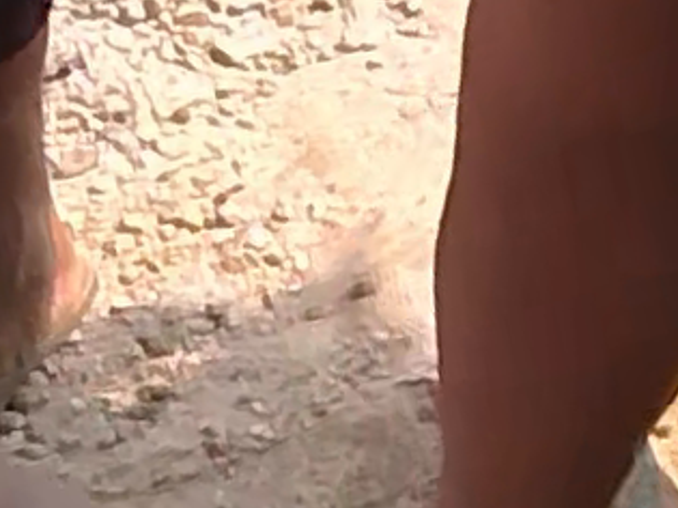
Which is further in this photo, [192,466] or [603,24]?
[192,466]

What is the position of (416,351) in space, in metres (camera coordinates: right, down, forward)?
(0.056, 0.071, 0.995)

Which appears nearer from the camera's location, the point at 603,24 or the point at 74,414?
the point at 603,24

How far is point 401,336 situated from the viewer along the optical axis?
1005 mm

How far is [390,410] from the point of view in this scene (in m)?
0.966

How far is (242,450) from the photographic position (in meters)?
0.944

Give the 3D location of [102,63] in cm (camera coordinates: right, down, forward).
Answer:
(-20.5, -16.5, 118.2)

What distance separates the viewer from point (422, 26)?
1.255 metres

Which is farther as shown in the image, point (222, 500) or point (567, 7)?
point (222, 500)

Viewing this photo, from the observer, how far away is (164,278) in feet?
3.437

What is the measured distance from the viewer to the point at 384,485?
0.926 m

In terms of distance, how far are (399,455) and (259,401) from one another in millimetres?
108

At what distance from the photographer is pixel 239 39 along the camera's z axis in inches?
48.40

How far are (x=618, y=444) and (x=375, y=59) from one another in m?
0.772

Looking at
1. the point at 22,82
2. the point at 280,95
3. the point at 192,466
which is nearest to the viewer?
the point at 22,82

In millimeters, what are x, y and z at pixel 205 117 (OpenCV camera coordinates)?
(-113, -116, 1159)

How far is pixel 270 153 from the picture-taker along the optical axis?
1.140 meters

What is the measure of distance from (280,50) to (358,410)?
0.396m

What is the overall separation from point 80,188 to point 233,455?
0.277 m

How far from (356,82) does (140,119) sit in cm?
19.4

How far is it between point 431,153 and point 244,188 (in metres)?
0.162

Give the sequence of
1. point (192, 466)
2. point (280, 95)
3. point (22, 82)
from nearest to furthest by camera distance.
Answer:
point (22, 82) < point (192, 466) < point (280, 95)

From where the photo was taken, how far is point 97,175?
3.615 ft
